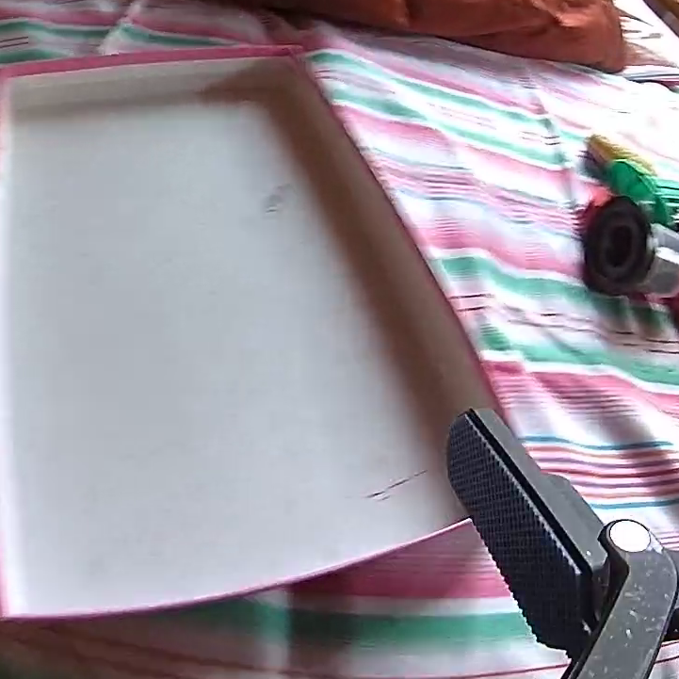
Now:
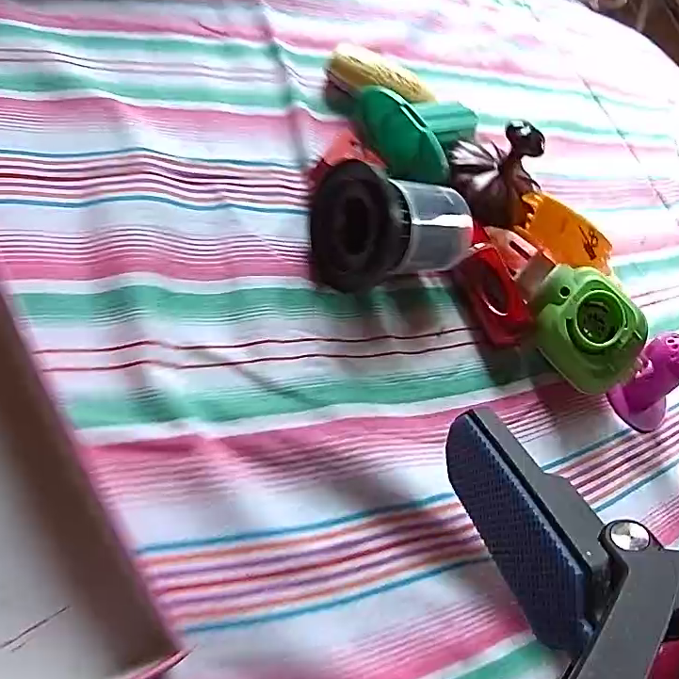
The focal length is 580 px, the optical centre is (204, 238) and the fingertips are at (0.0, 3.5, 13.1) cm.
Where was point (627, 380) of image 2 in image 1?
out of view
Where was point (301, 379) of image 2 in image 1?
[582, 344]
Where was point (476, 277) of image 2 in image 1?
out of view
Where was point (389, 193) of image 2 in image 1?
[647, 226]
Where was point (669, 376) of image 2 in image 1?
out of view
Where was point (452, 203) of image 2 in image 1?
out of view
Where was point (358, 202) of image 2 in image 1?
[625, 229]
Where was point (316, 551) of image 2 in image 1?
[589, 463]
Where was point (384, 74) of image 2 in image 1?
[629, 152]
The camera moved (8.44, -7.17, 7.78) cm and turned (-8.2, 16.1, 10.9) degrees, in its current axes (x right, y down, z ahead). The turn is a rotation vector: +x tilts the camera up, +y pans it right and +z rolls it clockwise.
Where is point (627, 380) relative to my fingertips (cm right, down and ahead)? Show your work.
Match in image 1: out of view, so can't triangulate
Estimated depth: about 22.4 cm
Right of the camera: about 21.0 cm
Down from the camera: about 7.0 cm
From the fingertips = (right, down, depth) - fingertips = (21.0, 7.0, 22.4) - (0.0, 3.5, 13.1) = (21.0, 3.5, 9.3) cm
Between the fingers? no
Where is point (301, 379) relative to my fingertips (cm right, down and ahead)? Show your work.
Match in image 1: (582, 344)
Lens distortion: large, but it mostly cancels out here
With the camera's turn undone = (582, 344) rotated by (8.2, -16.1, -10.9) degrees = (384, 203)
Parallax in y = 203 - 379 = -176 px
Pixels from centre = 203 - 238 = -35 px
Depth = (focal length * move down - pixels from centre * move ahead) / parallax = (580 * (-7.17) - (-35) * 7.78) / (-176) = (-4158.6 - (-272.3)) / (-176) = -3886.3 / (-176) = 22.1 cm
Right of the camera: about 3.8 cm
Down from the camera: about 5.5 cm
From the fingertips = (right, down, depth) - fingertips = (3.8, 5.5, 22.1) - (0.0, 3.5, 13.1) = (3.8, 2.0, 9.0) cm
Between the fingers? no
